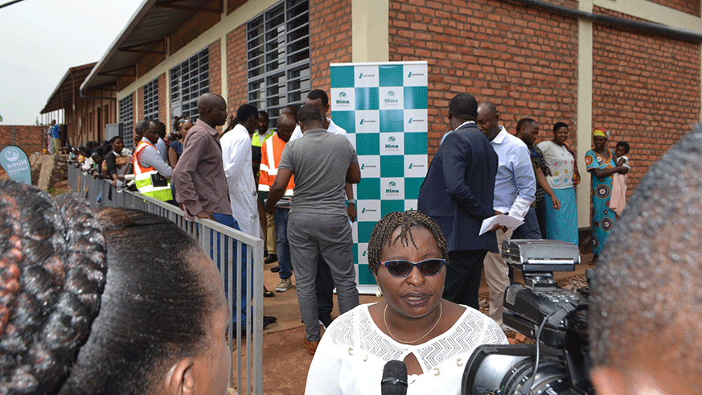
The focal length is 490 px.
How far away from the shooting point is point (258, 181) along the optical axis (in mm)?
6141

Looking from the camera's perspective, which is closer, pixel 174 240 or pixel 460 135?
pixel 174 240

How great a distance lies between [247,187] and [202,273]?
12.7 feet

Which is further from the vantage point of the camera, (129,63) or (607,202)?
(129,63)

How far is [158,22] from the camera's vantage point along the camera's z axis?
35.5 feet

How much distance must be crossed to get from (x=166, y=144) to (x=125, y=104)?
12.1 meters

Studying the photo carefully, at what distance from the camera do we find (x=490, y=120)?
448cm

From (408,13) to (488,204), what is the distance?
9.69ft

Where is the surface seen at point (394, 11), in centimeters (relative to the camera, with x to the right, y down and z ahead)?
(48, -207, 548)

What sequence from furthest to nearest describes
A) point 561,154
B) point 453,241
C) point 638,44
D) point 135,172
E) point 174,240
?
point 638,44 > point 561,154 > point 135,172 > point 453,241 > point 174,240

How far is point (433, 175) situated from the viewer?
3605 millimetres

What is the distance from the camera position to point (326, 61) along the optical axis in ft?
19.8

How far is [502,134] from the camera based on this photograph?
434cm

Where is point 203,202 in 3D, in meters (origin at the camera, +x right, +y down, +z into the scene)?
(-1.18, 0.04, 3.94)

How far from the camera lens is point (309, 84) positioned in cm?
652

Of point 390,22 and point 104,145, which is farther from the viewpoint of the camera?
point 104,145

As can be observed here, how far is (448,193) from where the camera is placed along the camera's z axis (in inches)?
137

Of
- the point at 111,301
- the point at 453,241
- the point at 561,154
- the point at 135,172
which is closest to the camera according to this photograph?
the point at 111,301

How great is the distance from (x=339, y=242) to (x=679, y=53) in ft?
27.7

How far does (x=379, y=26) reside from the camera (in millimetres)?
5352

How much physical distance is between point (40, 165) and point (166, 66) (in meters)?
11.9

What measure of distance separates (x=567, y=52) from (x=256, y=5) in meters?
4.77

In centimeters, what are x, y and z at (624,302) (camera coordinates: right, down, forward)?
(22, 9, 40)
